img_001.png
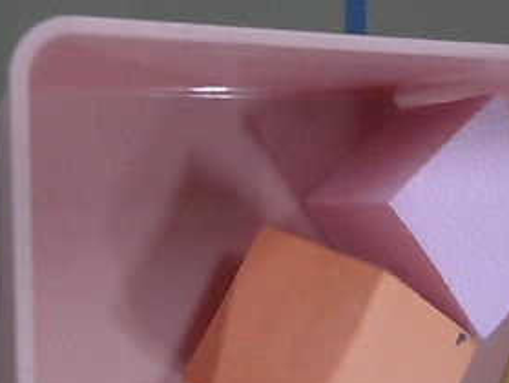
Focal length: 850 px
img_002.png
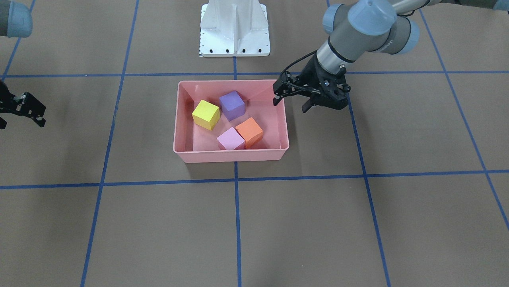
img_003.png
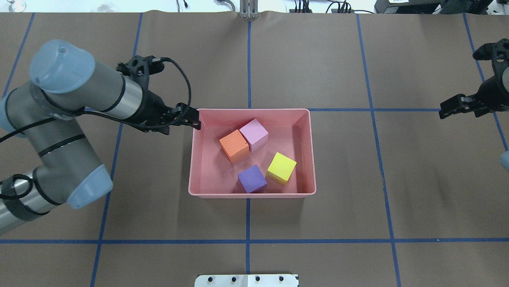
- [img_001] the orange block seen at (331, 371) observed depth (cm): 27.1
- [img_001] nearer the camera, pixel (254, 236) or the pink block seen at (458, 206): pink block seen at (458, 206)
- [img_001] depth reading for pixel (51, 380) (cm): 30.0
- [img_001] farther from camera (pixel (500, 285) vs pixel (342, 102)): pixel (342, 102)
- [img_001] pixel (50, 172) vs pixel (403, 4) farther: pixel (403, 4)
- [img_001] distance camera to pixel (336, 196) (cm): 31.3
